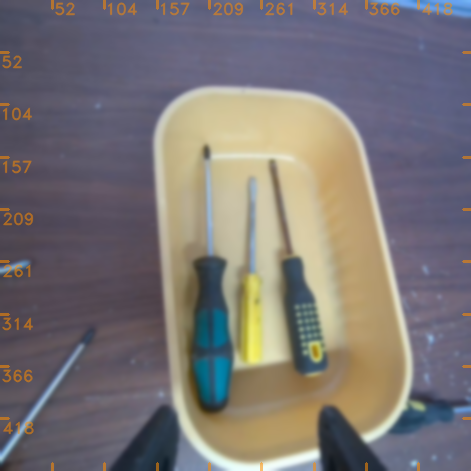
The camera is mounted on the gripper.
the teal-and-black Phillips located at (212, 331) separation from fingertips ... 4.1 in
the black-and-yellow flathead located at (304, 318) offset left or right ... Right: 1.9 in
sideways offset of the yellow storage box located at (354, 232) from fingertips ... Right: 3.7 in
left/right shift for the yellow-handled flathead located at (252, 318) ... Right: 0.3 in
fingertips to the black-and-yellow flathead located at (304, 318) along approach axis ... 4.3 in
